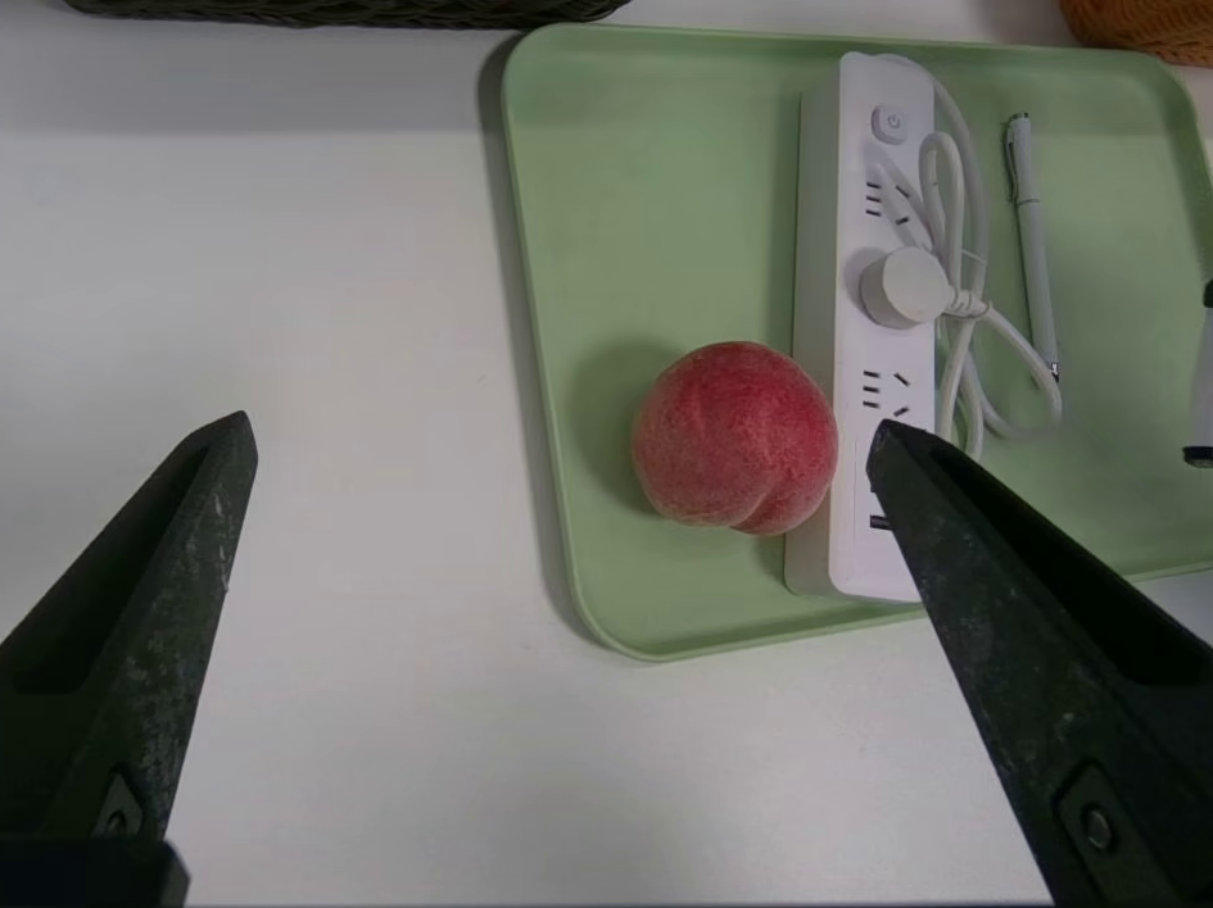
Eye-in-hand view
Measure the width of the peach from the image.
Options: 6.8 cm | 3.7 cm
6.8 cm
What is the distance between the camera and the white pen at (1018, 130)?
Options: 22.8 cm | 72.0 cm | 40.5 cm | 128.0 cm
40.5 cm
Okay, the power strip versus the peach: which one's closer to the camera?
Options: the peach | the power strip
the peach
